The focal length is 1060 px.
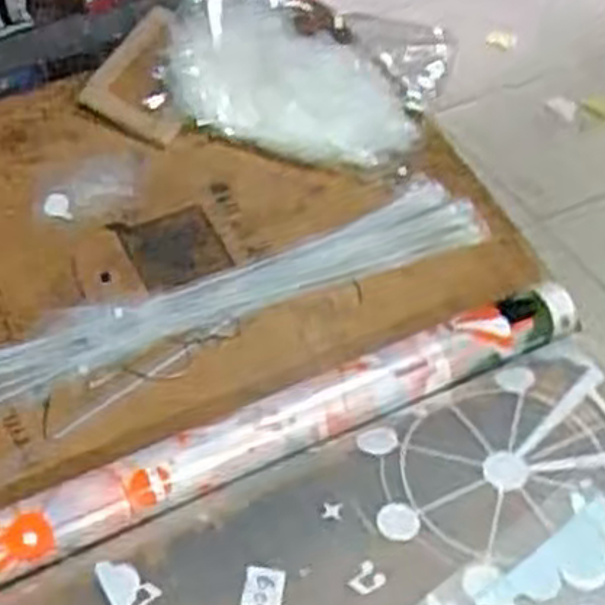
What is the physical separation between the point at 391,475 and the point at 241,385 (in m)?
0.146

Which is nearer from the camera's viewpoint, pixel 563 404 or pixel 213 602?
pixel 213 602

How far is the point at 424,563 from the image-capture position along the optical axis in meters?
0.706

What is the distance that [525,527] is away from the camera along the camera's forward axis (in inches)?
28.44

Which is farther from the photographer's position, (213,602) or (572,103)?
(572,103)

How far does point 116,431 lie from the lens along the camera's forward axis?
0.796 m

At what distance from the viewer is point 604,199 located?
2277mm

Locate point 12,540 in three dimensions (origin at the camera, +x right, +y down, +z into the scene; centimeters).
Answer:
(-19.5, 16.0, 69.1)

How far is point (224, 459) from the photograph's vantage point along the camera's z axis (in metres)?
0.760

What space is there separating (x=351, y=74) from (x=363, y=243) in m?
0.183

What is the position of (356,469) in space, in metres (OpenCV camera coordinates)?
(0.039, 0.120, 0.756)

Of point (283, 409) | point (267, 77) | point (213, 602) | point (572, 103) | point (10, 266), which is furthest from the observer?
point (572, 103)

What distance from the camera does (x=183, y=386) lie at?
82.9 cm

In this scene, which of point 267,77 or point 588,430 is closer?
point 588,430

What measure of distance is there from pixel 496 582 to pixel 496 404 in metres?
0.154

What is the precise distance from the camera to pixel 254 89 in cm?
100.6

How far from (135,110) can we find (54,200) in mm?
126

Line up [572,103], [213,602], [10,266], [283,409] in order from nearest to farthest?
1. [213,602]
2. [283,409]
3. [10,266]
4. [572,103]

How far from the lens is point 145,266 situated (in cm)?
89.4

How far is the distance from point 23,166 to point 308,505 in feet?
1.353

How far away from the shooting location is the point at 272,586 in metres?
0.684

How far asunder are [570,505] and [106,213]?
18.12 inches

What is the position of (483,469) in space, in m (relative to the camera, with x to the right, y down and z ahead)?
(0.129, 0.119, 0.754)
